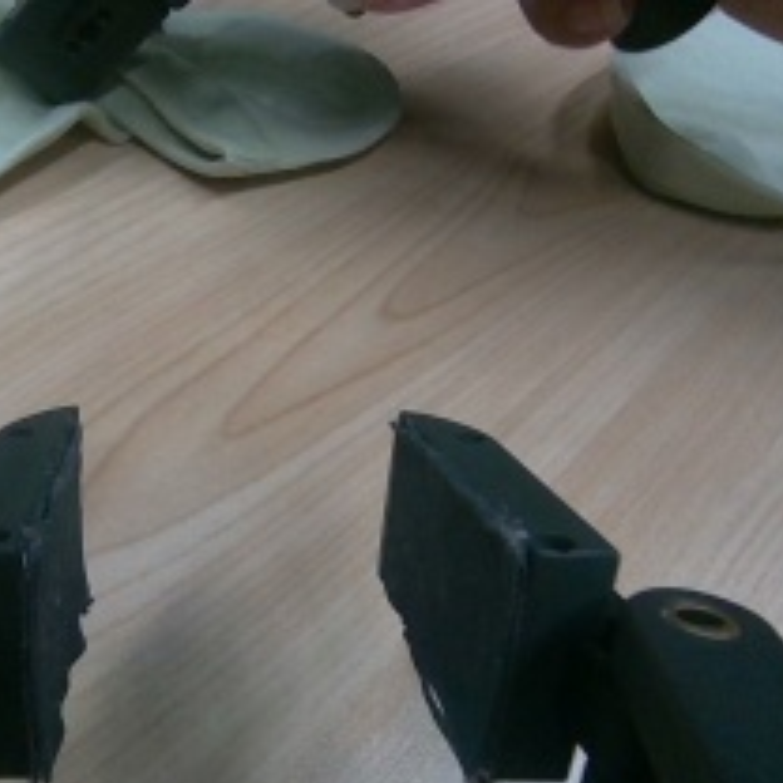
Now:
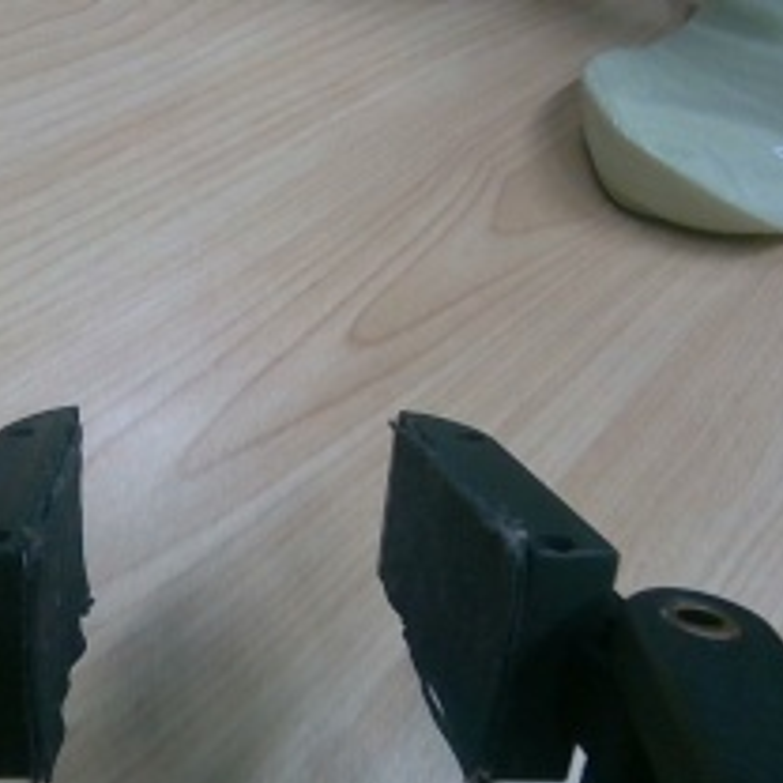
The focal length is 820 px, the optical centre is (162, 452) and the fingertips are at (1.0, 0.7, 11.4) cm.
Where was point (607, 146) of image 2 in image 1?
[633, 132]
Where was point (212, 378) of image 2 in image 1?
[252, 349]
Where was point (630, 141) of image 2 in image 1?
[657, 126]
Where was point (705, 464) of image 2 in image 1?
[726, 435]
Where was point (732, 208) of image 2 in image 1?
[757, 191]
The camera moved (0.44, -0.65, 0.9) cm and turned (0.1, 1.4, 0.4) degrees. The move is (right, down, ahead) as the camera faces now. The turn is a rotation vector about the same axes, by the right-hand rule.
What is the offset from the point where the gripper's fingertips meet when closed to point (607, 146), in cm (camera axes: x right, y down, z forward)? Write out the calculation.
Match in image 1: (633, 132)
Lens distortion: small, but the shift is too small to rely on once the turn is undone
Estimated depth ~ 20.7 cm
Right of the camera ~ 11.4 cm
Down from the camera ~ -7.8 cm
From the fingertips = (right, down, depth) - fingertips = (11.4, -7.8, 20.7) - (1.0, 0.7, 11.4) = (10.4, -8.5, 9.3) cm
Between the fingers? no
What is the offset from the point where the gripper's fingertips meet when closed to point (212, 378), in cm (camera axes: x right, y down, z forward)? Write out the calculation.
Match in image 1: (252, 349)
Lens distortion: small
Without the rotation = (252, 349) rotated by (-0.1, -1.4, -0.4) degrees = (231, 350)
Parallax in y = 350 - 378 = -28 px
Pixels from centre = 350 - 452 = -102 px
Depth = (focal length * move down - pixels from centre * move ahead) / parallax = (820 * (-0.65) - (-102) * 0.9) / (-28) = (-533 - (-91.8)) / (-28) = -441.2 / (-28) = 15.8 cm
Right of the camera = (x - centre x) * depth / focal length = (212 - 162) * 15.8 / 820 = 1.0 cm
Down from the camera = (y - centre y) * depth / focal length = (378 - 452) * 15.8 / 820 = -1.4 cm
From the fingertips = (right, down, depth) - fingertips = (1.0, -1.4, 15.8) - (1.0, 0.7, 11.4) = (0.0, -2.1, 4.4) cm
Between the fingers? no
